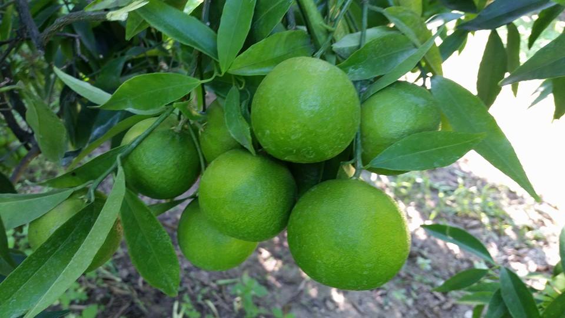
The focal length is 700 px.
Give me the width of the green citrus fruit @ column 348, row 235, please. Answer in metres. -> 0.065m
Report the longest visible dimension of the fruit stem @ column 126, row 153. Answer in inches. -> 2.9in
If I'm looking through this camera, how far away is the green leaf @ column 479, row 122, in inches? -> 15.1in
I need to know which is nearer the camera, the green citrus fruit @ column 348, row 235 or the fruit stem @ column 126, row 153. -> the green citrus fruit
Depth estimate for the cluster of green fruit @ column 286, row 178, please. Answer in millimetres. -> 400mm
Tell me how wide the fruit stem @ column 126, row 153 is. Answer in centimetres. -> 0.4cm
